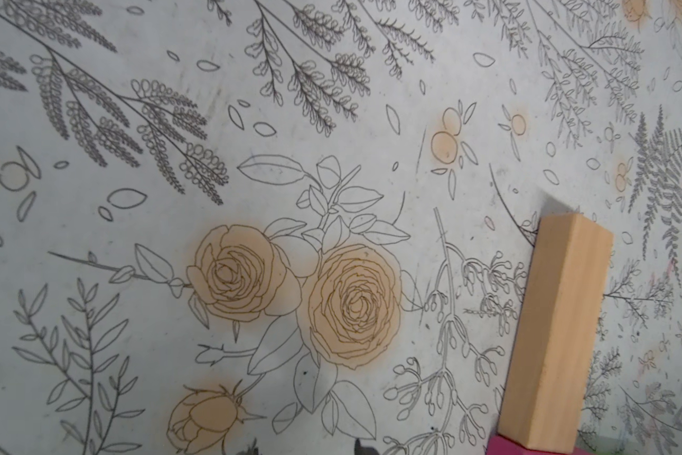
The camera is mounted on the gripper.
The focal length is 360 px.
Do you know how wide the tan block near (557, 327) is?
31mm.
